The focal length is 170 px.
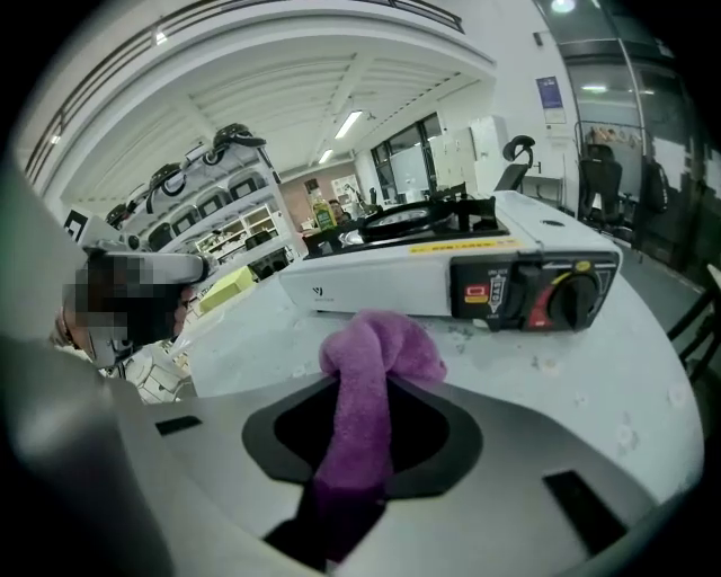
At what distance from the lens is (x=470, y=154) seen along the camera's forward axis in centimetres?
202.5

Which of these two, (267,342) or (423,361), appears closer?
(423,361)

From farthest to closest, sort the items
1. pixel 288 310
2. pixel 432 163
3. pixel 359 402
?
pixel 432 163 → pixel 288 310 → pixel 359 402

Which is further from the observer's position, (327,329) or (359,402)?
(327,329)

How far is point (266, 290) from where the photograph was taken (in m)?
0.40

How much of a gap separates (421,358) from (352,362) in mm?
46

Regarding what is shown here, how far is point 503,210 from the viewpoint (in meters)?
0.15

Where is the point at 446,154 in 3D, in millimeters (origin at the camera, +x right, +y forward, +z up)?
(1439, 2376, 2395)

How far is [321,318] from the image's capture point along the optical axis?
22.4cm

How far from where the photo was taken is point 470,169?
2168 mm

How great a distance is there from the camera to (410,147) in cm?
367.9

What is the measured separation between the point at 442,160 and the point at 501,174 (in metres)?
1.17

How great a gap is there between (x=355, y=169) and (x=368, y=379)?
6.91 meters

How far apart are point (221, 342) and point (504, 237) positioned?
419 millimetres

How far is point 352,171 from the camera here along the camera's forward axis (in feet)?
17.66

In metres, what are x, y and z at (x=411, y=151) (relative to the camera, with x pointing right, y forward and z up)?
(1.234, 3.713, 3.691)

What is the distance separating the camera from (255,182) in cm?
109.8
